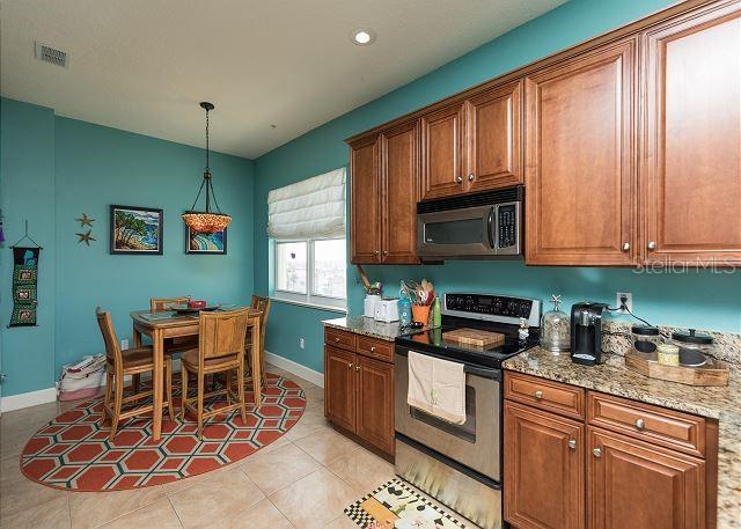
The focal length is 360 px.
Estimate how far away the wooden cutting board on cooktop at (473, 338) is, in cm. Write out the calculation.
Edge pixels: (442, 333), (503, 341)
Physical span ≈ 35.6 cm
Span in pixels = sqrt((503 - 442)^2 + (341 - 333)^2) = 62 px
Distance = focal length * physical span / span in pixels = 360 * 35.6 / 62 = 206.7 cm
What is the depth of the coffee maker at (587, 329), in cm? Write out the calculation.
Edge pixels: (588, 302), (583, 364)
Physical span ≈ 30.1 cm
Span in pixels = sqrt((588 - 583)^2 + (364 - 302)^2) = 62 px
Distance = focal length * physical span / span in pixels = 360 * 30.1 / 62 = 174.8 cm
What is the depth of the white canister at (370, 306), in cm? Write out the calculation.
Edge pixels: (374, 294), (366, 317)
Physical span ≈ 20.4 cm
Span in pixels = sqrt((374 - 366)^2 + (317 - 294)^2) = 24 px
Distance = focal length * physical span / span in pixels = 360 * 20.4 / 24 = 306.0 cm
